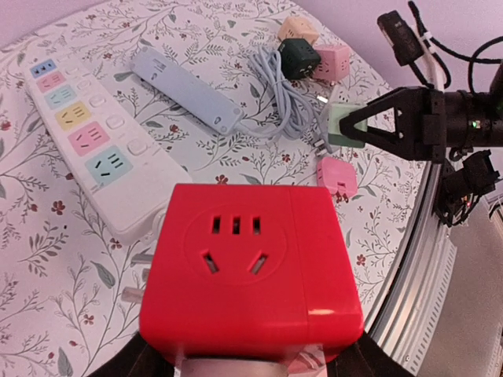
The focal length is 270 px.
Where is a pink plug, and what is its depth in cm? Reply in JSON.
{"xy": [335, 173], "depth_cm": 38.0}
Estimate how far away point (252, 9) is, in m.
0.523
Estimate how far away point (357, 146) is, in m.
0.277
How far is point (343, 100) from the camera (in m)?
0.489
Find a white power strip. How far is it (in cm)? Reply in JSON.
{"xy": [104, 133], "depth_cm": 21.4}
